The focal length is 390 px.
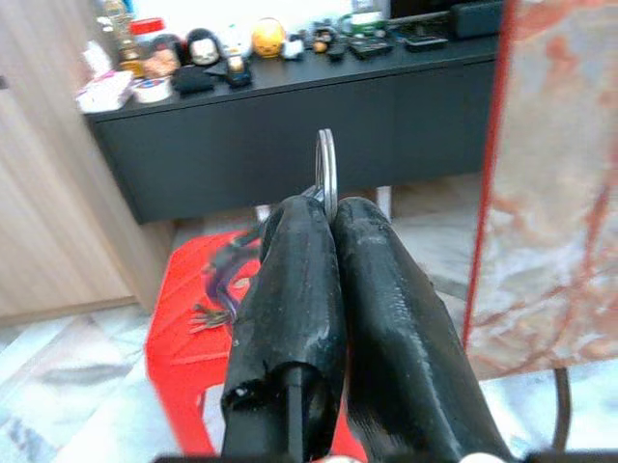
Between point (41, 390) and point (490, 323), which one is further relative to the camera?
point (41, 390)

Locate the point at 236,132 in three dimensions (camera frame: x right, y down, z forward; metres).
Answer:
(-0.190, -0.238, 1.018)

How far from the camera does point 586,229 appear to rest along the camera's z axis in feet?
1.59

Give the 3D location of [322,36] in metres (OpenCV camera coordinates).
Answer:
(0.038, -0.563, 1.174)

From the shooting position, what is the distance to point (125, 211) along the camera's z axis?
1101 millimetres

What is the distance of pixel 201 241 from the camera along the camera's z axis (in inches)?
27.68

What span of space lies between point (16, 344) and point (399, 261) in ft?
4.69

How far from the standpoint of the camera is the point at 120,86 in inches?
38.43

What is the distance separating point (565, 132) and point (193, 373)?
52.0 centimetres

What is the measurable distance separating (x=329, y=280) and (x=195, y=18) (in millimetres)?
1369

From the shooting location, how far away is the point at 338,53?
1080 mm

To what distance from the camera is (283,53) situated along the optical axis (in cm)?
114.8

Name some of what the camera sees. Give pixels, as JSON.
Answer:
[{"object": "keys", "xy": [324, 177]}]

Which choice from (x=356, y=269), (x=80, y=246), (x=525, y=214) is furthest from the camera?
(x=80, y=246)

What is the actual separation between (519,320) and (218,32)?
43.63 inches

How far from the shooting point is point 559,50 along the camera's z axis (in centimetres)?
35.5

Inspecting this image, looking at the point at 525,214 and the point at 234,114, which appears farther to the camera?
the point at 234,114

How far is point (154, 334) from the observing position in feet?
1.77
